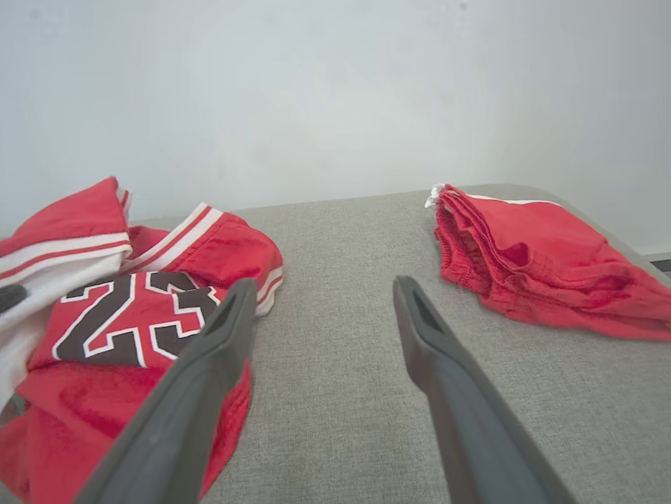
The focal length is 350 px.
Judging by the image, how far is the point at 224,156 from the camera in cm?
57.1

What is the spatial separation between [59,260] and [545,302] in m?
0.318

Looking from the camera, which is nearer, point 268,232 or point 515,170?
point 268,232

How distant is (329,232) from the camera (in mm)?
376

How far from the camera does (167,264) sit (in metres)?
0.226

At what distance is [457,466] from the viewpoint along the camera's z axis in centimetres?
6.2

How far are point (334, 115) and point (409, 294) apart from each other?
503 millimetres

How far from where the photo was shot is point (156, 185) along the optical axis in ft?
1.921

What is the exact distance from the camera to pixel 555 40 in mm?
511

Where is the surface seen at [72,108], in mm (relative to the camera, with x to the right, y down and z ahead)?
(-394, -215, 516)

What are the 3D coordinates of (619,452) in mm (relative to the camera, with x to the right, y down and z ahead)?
(161, 113, 177)

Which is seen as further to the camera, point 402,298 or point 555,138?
point 555,138

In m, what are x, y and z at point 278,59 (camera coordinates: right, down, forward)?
(-0.081, -0.275, 0.506)

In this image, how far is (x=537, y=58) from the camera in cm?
52.2

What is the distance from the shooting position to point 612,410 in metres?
0.196

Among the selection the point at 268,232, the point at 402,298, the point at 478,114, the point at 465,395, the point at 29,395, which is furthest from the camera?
the point at 478,114

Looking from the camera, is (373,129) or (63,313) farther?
(373,129)

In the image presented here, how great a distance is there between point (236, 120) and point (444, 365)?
55.0 cm

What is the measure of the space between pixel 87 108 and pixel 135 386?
1.710 ft

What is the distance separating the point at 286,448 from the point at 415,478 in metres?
0.074

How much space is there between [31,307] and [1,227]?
0.600 m

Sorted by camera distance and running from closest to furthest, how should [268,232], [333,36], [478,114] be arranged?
1. [268,232]
2. [333,36]
3. [478,114]

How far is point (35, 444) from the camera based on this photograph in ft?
0.502
